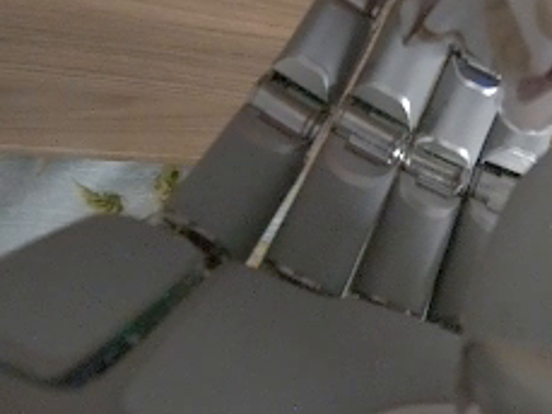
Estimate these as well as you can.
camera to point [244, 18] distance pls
30.9 cm.
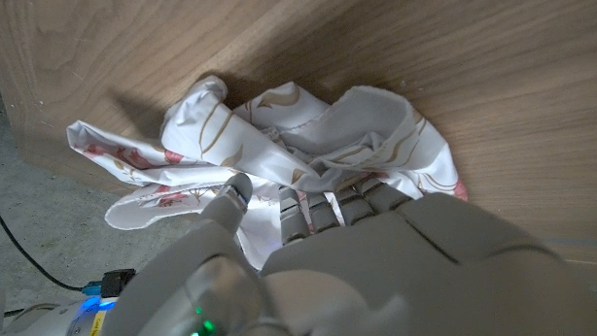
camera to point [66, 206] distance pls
76.0 cm.
